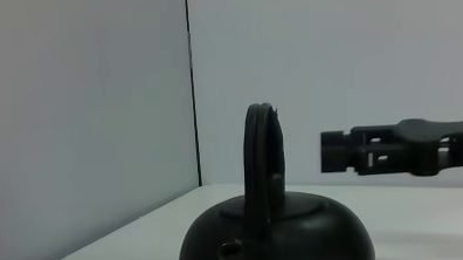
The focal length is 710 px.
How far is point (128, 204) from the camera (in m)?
0.838
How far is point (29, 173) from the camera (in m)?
0.690
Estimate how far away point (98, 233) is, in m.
0.793
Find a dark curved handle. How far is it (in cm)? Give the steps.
Location: (262, 141)
Endpoints: (264, 103), (264, 233)
Size in pixels = 233 - 103 = 130 px
Actual size ≈ 8.6 cm
Depth = focal length * actual size / size in pixels = 710 * 8.6 / 130 = 47.0 cm
